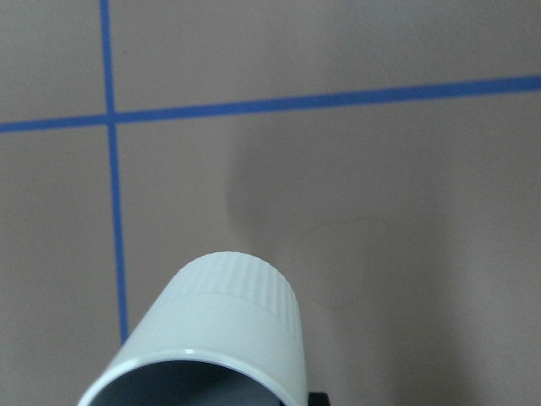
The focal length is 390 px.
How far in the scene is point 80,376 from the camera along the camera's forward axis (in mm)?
390

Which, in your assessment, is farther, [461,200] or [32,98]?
[32,98]

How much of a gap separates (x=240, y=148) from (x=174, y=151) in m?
0.060

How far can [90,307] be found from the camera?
37.8 cm

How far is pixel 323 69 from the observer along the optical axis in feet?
0.978

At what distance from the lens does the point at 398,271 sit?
0.298 m

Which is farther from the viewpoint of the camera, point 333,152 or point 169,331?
point 333,152

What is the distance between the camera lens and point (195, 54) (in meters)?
0.324

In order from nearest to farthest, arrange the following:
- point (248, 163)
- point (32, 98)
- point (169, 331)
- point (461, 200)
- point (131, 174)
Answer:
point (169, 331), point (461, 200), point (248, 163), point (131, 174), point (32, 98)

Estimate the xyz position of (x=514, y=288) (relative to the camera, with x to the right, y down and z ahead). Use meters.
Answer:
(0.173, 0.062, 0.278)

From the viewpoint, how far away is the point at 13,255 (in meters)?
0.400

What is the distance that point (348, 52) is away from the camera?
0.292 metres

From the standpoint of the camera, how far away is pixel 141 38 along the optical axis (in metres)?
0.336

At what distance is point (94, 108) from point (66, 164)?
0.201ft

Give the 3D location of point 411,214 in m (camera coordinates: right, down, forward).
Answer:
(0.104, 0.009, 0.292)

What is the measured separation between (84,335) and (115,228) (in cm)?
11.6

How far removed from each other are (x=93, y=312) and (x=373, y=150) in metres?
0.301

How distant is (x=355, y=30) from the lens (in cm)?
29.0

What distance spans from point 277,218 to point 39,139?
0.815ft

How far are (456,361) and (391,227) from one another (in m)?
0.111

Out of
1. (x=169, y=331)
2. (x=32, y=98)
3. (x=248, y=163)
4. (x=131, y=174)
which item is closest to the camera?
(x=169, y=331)

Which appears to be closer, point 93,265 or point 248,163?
point 248,163

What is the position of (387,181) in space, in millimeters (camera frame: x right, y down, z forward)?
(87, -15, 294)
